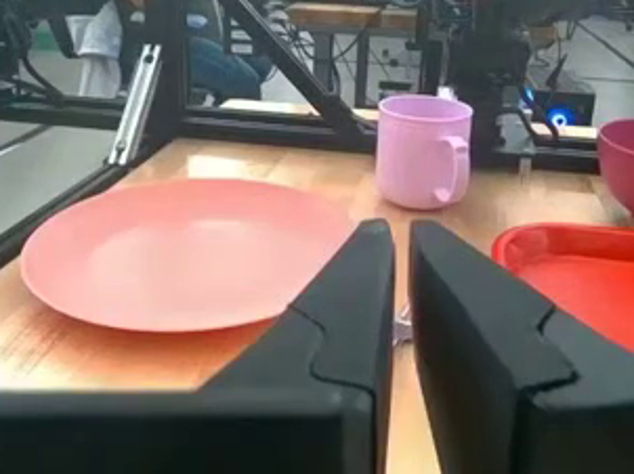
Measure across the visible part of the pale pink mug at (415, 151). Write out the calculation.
Actual size ≈ 8.1 cm
Edges: (379, 150), (467, 154)
Apparent size = sqrt((467 - 379)^2 + (154 - 150)^2) = 88 px
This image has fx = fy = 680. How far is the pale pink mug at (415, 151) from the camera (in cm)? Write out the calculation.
Depth = focal length * actual size / apparent size = 680 * 8.1 / 88 = 62.6 cm
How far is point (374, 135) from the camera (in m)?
0.780
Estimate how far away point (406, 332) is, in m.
0.434
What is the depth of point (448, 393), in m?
0.086
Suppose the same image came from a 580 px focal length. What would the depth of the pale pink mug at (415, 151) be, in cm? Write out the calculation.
Depth = focal length * actual size / apparent size = 580 * 8.1 / 88 = 53.4 cm
